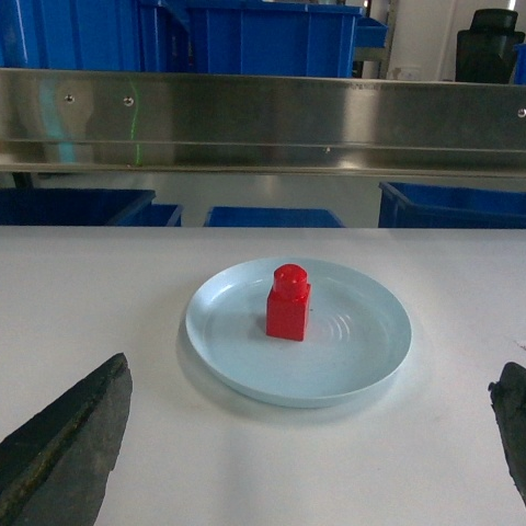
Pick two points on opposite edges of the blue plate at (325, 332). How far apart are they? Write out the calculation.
True size ≈ 17.8 cm
Opposite edges: (187, 332), (410, 332)
Apparent size = 410 − 187 = 223 px
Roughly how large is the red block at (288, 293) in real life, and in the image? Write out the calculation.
True size ≈ 6.0 cm
Opposite edges: (284, 338), (291, 265)
Apparent size = √((291 − 284)² + (338 − 265)²) = 73 px
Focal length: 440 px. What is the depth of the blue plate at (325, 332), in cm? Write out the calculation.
Distance = focal length × true size / apparent size = 440 × 17.8 / 223 = 35.1 cm
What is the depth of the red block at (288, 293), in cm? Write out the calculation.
Distance = focal length × true size / apparent size = 440 × 6.0 / 73 = 36.2 cm
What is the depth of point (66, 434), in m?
0.07
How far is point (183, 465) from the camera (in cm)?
26.6
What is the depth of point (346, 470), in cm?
26.7
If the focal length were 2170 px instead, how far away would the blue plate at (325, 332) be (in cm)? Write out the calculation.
Distance = focal length × true size / apparent size = 2170 × 17.8 / 223 = 173.2 cm
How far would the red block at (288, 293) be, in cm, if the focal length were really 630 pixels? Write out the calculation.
Distance = focal length × true size / apparent size = 630 × 6.0 / 73 = 51.8 cm
